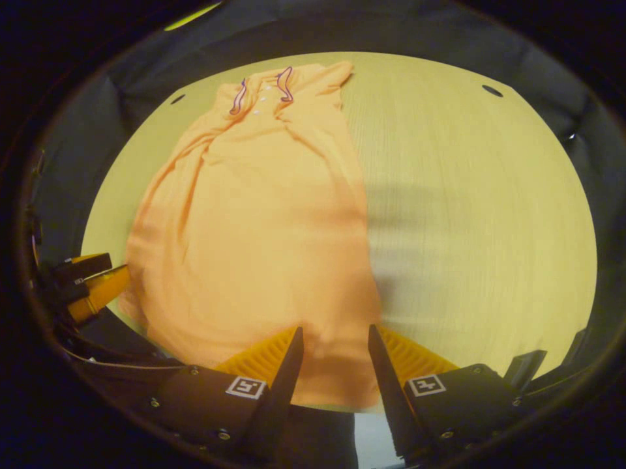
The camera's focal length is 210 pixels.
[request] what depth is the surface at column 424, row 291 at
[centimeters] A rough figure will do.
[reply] 15
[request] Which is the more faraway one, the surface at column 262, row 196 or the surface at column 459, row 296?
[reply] surface at column 262, row 196
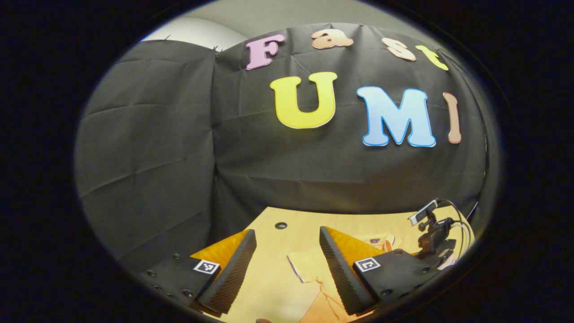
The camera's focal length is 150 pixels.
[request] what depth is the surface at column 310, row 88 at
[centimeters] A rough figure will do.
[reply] 66
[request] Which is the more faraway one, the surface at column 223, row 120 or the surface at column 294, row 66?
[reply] surface at column 223, row 120
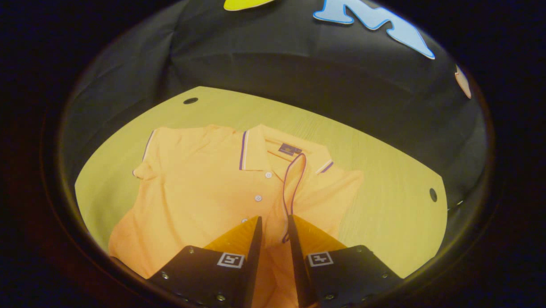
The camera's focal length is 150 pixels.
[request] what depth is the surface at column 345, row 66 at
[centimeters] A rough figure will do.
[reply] 29
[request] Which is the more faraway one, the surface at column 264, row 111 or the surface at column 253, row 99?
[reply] surface at column 253, row 99
